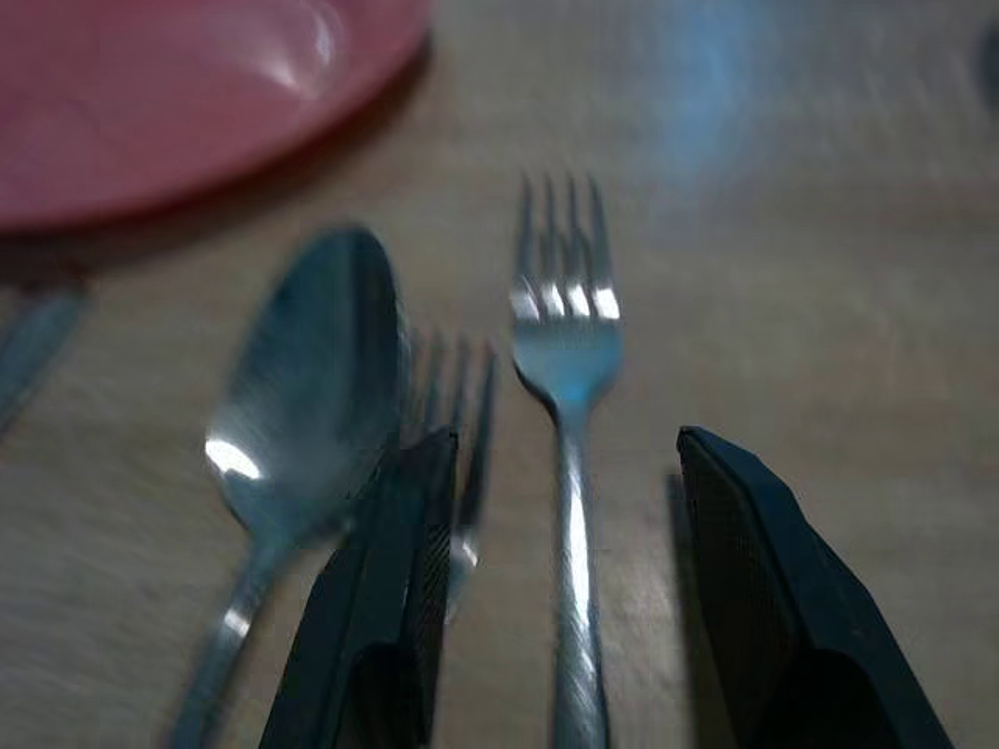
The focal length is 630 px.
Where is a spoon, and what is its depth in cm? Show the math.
Pixel: (305, 390)
Endpoints: (178, 714), (385, 249)
Apparent size = sqrt((385 - 178)^2 + (714 - 249)^2) = 509 px
True size: about 9.0 cm
Depth = focal length * true size / apparent size = 630 * 9.0 / 509 = 11.1 cm
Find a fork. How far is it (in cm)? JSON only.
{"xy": [565, 336], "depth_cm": 12.9}
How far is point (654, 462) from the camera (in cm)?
11.4
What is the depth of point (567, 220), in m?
0.150
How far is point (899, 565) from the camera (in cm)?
10.3
